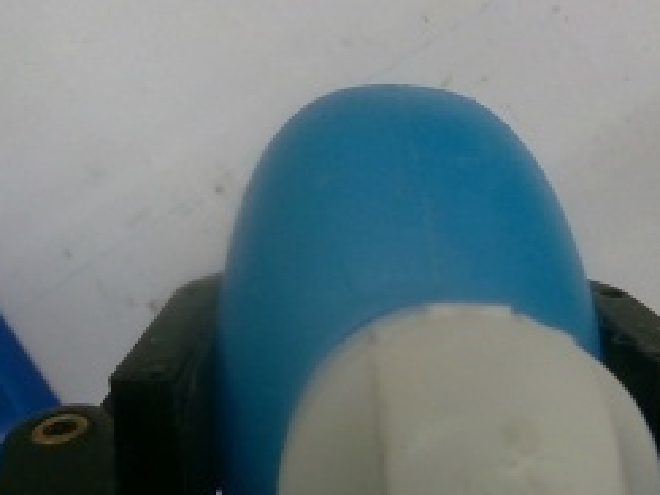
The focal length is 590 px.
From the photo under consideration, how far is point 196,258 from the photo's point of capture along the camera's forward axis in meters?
0.337

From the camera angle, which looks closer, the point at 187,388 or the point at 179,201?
the point at 187,388

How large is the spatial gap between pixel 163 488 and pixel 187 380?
1.4 cm

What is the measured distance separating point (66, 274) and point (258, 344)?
0.295m

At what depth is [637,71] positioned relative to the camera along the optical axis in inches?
13.58

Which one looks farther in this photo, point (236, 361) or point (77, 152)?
point (77, 152)

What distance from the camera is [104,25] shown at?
1.141 feet

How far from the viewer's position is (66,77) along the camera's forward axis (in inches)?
13.60

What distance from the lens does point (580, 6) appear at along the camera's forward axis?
0.348m

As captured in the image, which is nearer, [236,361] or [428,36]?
[236,361]

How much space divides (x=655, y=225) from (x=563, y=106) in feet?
0.288

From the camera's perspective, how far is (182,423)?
7.4 centimetres

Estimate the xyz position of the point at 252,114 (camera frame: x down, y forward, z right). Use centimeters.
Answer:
(-7.6, 34.3, -4.4)

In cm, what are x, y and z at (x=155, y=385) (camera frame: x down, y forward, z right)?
(1.7, 7.2, -2.1)

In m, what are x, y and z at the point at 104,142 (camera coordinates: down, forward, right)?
(-0.060, 0.342, -0.130)

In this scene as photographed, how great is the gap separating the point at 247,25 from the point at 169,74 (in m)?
0.053

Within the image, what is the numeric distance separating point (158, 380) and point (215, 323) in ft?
0.063

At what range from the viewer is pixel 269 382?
7.5 centimetres

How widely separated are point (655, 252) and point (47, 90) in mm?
365

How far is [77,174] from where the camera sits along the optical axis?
1.120ft

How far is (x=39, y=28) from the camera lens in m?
0.348
